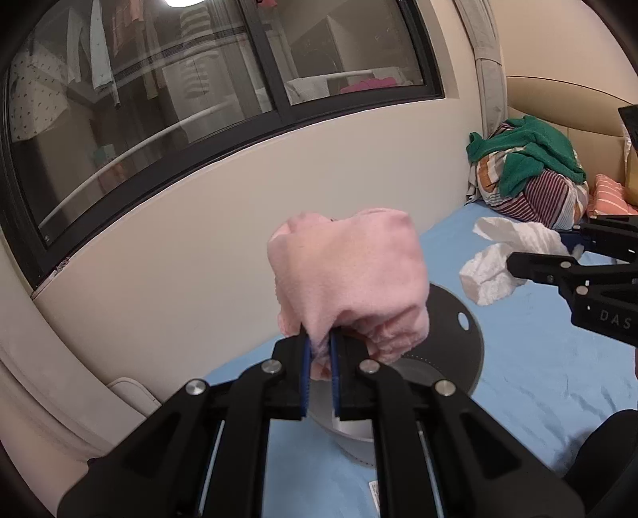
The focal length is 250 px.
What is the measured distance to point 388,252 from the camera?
10.0cm

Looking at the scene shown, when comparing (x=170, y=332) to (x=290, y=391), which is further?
(x=170, y=332)

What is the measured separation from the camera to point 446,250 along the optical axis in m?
0.774

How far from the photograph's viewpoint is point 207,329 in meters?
0.594

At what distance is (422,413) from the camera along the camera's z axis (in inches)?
2.47

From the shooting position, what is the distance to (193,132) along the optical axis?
20.22 inches

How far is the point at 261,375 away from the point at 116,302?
2.002 feet

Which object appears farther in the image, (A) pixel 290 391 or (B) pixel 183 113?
(B) pixel 183 113

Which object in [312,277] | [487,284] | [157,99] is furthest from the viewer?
[157,99]

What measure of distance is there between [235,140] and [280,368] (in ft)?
1.967

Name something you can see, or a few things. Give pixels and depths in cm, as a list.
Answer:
- bunched pink cloth (351, 275): 9.5 cm

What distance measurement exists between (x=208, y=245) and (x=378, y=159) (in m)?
0.539

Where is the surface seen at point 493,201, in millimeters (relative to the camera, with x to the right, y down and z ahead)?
(745, -248, 846)

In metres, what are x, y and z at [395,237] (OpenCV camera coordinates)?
(0.033, -0.009, 0.105)

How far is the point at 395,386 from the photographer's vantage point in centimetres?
6.5

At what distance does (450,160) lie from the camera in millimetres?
861

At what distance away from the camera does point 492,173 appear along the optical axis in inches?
31.92

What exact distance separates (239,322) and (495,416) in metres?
0.672
